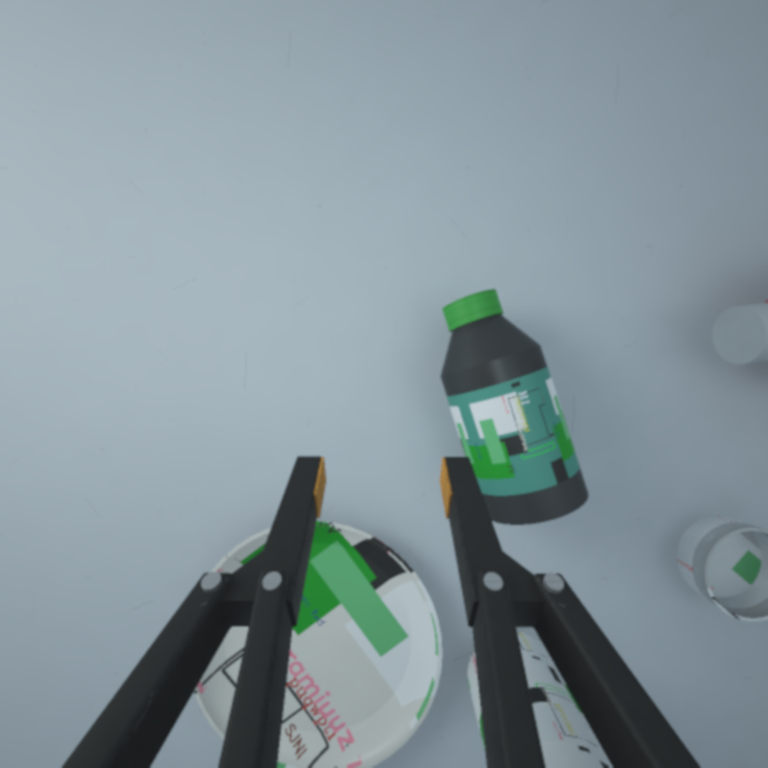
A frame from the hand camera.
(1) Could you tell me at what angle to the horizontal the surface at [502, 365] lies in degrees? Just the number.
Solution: 3
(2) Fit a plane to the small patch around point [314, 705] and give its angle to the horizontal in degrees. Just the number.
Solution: 0
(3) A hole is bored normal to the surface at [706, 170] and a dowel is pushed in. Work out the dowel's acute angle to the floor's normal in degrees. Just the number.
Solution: 0
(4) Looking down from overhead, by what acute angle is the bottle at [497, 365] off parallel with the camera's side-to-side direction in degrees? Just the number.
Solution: 72
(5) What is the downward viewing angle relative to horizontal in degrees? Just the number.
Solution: 88
